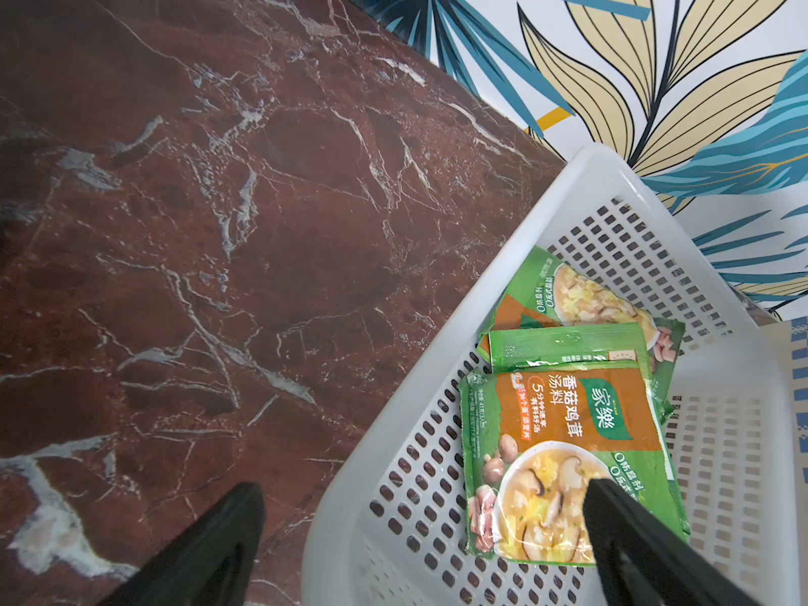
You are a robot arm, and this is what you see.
Input: Is the green packet at (x=557, y=427) at a distance of less than 240 millimeters from the tips of the gripper fingers?
Output: yes
Input: Lateral offset, tool tip to the white basket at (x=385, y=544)? Tell me briefly.
Output: 23 millimeters to the left.
Input: Suppose you drive the end effector forward by 100 millimeters. Would you still come up short of the white basket?
Output: no
Input: How far should the fingers shift up or down, in the wrist frame, to be in line with the white basket? Tell me briefly.
Output: Should be 123 millimeters down.
